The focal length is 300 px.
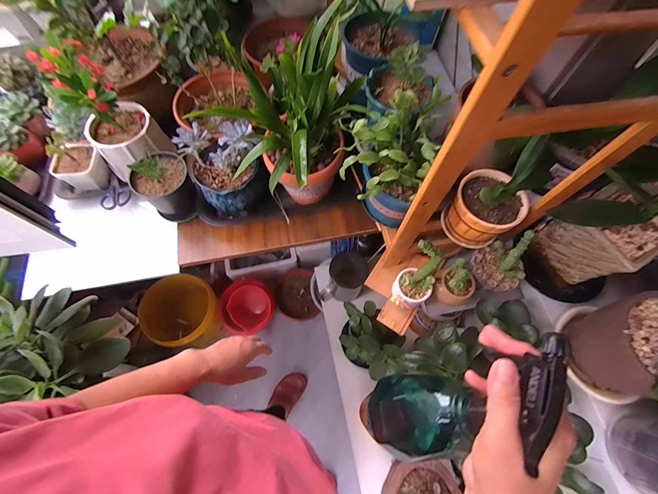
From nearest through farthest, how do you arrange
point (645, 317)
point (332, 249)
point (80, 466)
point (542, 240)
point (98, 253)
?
point (80, 466)
point (645, 317)
point (542, 240)
point (98, 253)
point (332, 249)

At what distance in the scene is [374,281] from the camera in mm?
631

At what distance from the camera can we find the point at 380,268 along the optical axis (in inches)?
24.89

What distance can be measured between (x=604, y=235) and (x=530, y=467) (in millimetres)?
391

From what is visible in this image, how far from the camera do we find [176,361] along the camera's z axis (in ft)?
1.356

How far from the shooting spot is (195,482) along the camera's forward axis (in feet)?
0.720

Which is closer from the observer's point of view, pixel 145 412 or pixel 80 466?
pixel 80 466

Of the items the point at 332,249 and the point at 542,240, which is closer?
the point at 542,240

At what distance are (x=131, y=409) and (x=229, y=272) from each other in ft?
3.293

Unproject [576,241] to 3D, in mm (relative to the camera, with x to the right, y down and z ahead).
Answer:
(388, -9, 471)

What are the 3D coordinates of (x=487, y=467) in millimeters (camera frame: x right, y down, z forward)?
(110, 153, 209)

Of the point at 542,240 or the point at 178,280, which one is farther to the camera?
the point at 178,280

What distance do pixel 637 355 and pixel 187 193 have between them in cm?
77.9

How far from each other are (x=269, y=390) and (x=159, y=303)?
56.2 centimetres

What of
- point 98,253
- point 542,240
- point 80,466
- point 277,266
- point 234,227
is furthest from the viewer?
point 277,266

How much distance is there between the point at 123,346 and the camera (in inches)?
20.48

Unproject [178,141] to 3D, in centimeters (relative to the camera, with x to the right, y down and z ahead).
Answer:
(-27.4, -19.2, 54.5)

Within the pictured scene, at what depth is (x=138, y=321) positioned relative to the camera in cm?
107.2

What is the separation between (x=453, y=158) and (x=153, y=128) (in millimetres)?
626

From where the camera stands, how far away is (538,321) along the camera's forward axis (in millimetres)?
560

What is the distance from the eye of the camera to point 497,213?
49.0 centimetres

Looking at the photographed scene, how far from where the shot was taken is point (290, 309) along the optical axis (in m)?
1.272

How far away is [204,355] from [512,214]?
1.743ft
